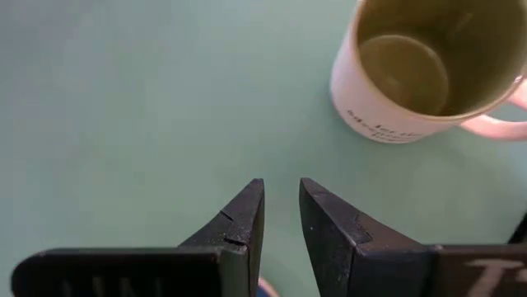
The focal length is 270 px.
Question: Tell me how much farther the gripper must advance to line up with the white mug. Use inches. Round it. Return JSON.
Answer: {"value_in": 6}

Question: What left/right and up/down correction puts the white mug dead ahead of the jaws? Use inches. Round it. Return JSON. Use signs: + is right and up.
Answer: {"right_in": 5, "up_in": 2}

